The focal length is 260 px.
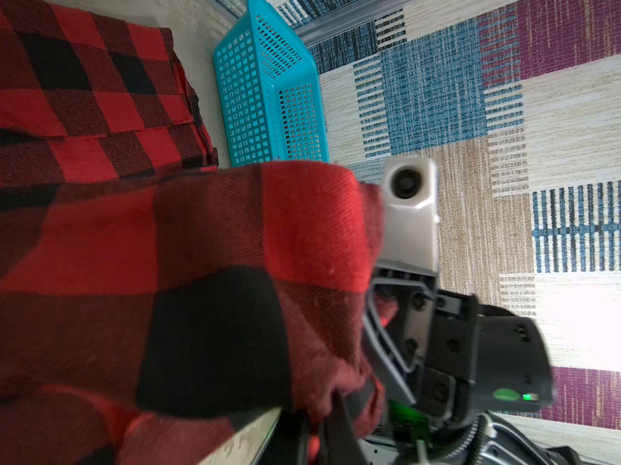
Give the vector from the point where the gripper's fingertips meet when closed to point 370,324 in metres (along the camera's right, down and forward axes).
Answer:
(0.025, -0.011, 0.017)

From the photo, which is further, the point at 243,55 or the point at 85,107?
the point at 243,55

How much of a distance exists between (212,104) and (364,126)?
352mm

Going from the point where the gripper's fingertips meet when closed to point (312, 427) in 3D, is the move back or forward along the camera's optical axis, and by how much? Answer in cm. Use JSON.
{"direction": "back", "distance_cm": 2.5}

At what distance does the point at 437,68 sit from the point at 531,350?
54.6 centimetres

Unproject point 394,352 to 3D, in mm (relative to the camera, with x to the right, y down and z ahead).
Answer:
(39, 52, 122)

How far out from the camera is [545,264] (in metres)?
0.53

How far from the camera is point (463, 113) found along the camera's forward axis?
0.53 meters

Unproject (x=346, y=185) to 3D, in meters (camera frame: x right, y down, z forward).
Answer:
(0.012, -0.015, 0.087)

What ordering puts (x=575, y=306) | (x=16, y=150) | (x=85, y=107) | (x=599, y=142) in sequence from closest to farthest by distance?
(x=16, y=150) < (x=85, y=107) < (x=599, y=142) < (x=575, y=306)

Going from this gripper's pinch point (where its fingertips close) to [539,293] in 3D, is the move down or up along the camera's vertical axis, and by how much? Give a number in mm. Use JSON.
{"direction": "down", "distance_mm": 72}

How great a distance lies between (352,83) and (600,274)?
62.3cm

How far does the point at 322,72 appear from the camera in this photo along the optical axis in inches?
24.73

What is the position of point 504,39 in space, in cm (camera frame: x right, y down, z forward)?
(37.2, -34.6, 48.1)

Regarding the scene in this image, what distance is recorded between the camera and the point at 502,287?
568 millimetres

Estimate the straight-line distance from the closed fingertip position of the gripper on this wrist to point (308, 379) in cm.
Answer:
2.2

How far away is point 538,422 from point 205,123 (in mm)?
911

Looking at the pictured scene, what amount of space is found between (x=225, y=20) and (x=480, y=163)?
0.56 metres

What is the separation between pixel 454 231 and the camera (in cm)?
58.2

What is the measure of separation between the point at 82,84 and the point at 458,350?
1.192 ft

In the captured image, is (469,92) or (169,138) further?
(469,92)

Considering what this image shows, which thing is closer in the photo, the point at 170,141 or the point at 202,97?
the point at 170,141

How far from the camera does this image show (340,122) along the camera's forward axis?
636mm

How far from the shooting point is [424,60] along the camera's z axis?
53.9 centimetres

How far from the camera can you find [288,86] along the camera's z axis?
599 millimetres

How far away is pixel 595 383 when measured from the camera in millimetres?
541

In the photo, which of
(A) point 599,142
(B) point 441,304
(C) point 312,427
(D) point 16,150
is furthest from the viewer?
(A) point 599,142
